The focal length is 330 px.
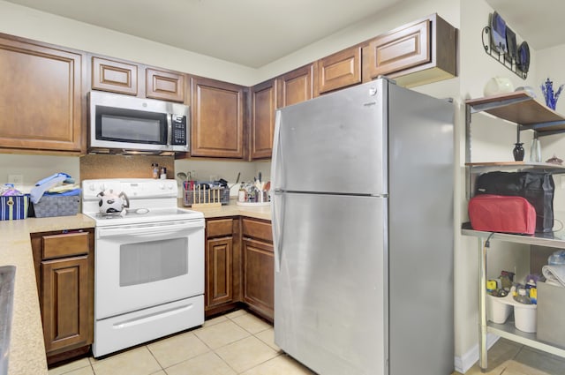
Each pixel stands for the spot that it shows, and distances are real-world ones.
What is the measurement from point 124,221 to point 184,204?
844 mm

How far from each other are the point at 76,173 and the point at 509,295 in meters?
3.32

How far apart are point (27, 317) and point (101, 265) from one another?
60.0 inches

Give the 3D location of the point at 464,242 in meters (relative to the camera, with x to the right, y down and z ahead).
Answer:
(1.17, 0.35, 2.10)

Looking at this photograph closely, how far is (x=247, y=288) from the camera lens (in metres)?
2.81

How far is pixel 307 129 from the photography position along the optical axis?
1.97 metres

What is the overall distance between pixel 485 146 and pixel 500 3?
99cm

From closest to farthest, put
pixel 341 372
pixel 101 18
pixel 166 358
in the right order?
pixel 341 372 → pixel 166 358 → pixel 101 18

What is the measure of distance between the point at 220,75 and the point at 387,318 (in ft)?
9.65

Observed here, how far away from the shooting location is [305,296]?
1985mm

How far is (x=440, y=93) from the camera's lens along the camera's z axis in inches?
84.0

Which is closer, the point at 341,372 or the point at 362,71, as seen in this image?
the point at 341,372

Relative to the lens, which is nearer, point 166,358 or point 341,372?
point 341,372

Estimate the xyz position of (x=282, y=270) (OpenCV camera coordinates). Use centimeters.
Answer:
(0, 55, 215)

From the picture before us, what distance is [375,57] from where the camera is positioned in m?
2.17

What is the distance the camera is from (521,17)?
8.21 feet

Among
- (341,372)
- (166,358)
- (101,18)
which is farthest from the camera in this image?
(101,18)

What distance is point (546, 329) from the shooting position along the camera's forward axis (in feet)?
6.26

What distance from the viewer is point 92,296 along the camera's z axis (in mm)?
2174

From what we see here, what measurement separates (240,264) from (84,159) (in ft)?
5.17

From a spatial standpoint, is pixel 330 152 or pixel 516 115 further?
pixel 516 115

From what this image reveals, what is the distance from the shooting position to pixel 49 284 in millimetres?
2027

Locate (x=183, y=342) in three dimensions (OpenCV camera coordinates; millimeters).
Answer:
(-724, 1133, 2383)
